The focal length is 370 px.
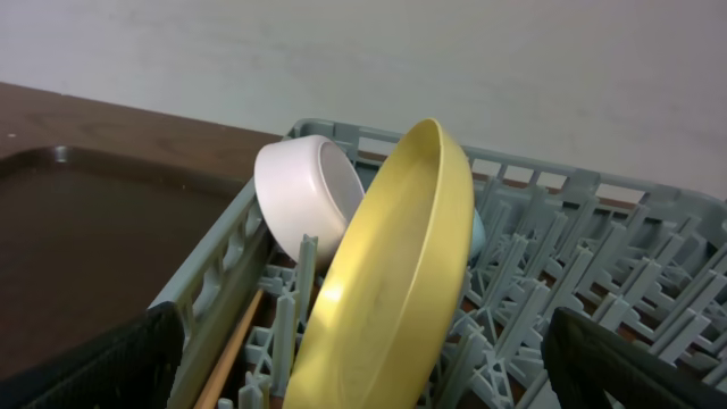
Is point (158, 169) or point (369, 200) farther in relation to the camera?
point (158, 169)

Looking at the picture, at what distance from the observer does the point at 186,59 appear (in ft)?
1.876

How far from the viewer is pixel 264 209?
270 mm

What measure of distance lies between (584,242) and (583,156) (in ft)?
0.721

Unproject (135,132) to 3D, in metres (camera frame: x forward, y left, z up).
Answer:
(0.540, 0.331, 0.104)

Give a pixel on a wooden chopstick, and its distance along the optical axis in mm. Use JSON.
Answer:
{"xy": [233, 352], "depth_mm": 242}

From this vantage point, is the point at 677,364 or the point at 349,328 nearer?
the point at 349,328

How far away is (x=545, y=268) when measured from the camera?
39.7cm

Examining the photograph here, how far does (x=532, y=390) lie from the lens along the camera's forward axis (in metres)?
0.225

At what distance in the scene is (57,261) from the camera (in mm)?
311

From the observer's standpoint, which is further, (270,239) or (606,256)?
(606,256)

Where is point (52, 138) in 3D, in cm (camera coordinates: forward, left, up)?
(48.8, 41.1, 8.7)

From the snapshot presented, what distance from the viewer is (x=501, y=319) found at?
323 millimetres

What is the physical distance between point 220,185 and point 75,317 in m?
0.209

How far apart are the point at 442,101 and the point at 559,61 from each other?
0.172 m

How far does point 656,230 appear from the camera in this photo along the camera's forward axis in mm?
441

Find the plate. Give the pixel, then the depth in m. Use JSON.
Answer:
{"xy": [392, 273], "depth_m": 0.239}

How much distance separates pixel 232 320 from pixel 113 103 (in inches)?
21.54

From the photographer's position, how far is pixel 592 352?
0.246 ft
